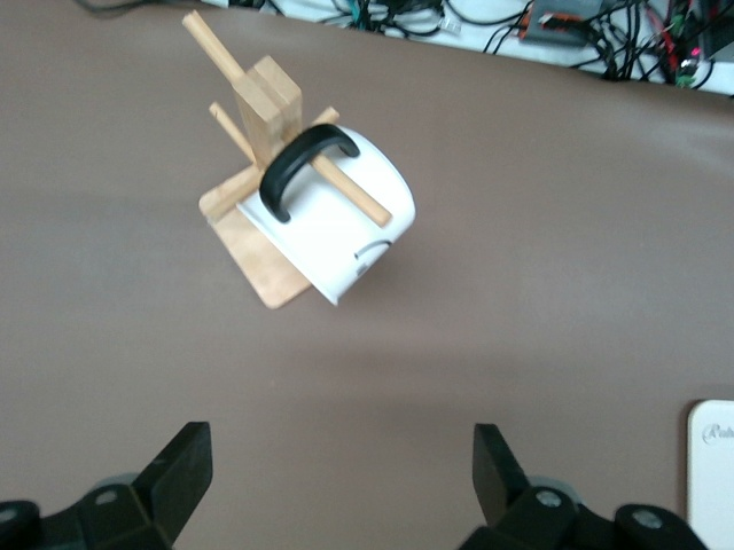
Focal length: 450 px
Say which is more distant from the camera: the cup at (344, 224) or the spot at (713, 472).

spot at (713, 472)

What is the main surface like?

It is a plain, smooth, brownish-grey surface.

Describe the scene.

A white mug with a black handle hangs on a light wooden stand with pegs, on a brownish-grey surface. Two black gripper fingers reach in from the bottom, and part of a white object shows at the right edge. Tangled cables and electronics lie along the top.

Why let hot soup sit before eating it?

To avoid burning your mouth

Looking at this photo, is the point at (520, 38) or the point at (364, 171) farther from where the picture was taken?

point at (520, 38)

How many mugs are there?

Just one

